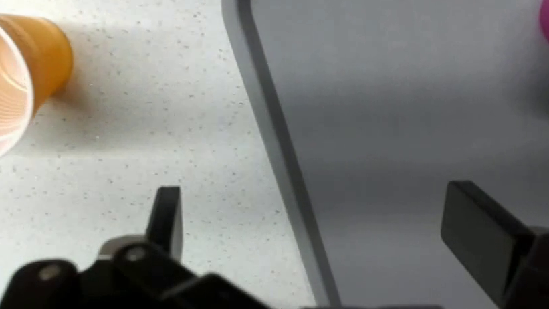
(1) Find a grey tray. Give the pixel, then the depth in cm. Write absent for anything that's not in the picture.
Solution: [391, 47], 37.1 centimeters
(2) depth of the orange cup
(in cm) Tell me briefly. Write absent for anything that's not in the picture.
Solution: I'd say 30.6 centimeters.
